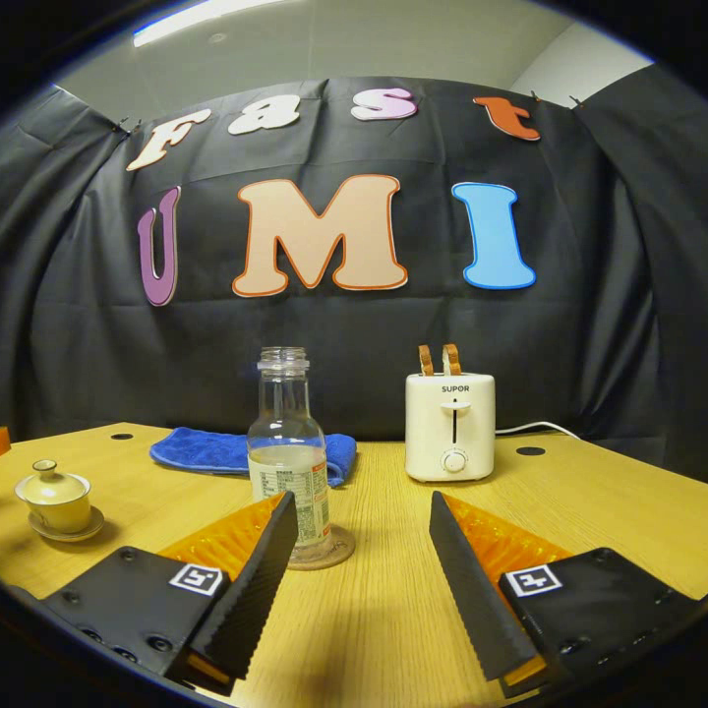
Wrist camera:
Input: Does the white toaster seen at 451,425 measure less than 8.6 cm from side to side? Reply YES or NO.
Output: NO
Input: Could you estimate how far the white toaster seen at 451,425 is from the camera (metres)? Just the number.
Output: 0.406
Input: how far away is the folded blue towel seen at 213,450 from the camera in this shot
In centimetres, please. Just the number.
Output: 47.5
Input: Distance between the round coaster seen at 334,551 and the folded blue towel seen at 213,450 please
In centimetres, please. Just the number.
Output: 33.6
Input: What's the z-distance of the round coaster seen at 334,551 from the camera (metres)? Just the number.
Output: 0.239
